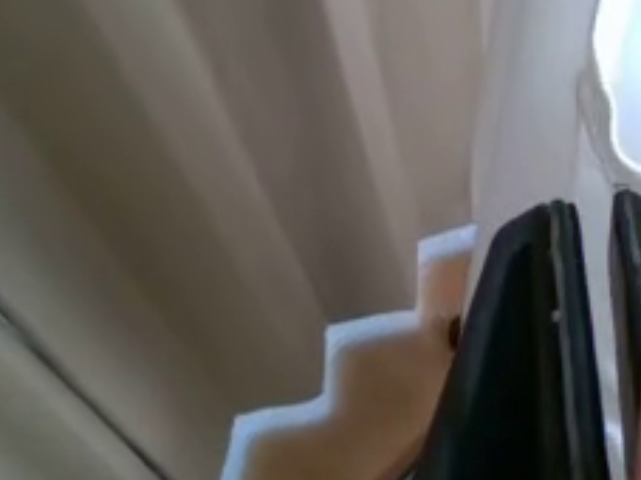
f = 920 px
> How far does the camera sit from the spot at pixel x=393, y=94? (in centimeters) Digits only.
105
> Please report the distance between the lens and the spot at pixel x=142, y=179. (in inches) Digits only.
36
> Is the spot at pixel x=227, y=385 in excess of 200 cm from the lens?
no
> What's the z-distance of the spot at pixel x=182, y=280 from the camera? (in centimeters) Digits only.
103
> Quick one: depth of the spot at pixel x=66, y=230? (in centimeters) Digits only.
89
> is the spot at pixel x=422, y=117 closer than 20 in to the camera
no
